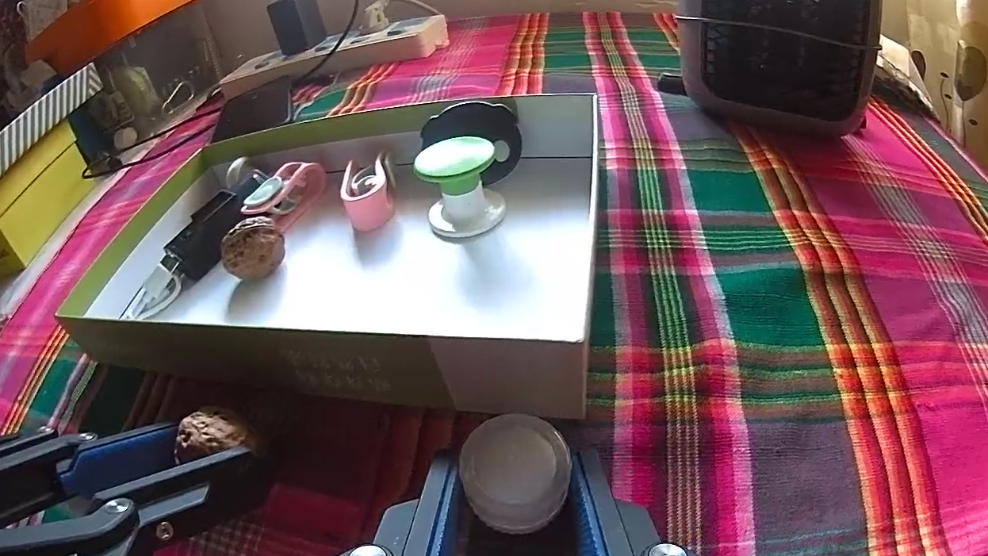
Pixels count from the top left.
Input: With the white round container at (515, 462) as the destination, does the walnut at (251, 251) travel closer to the camera or farther from the camera? Answer in JSON.
Output: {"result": "closer"}
Input: Horizontal direction for moving the walnut to the white round container at (515, 462)? (left/right)
Answer in JSON.
Output: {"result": "right"}
Input: In the image, does the walnut appear up or down from the white round container at (515, 462)? Answer in JSON.
Output: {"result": "up"}
Input: Quick one: the white round container at (515, 462) narrower than 1 cm? Answer in JSON.
Output: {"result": false}
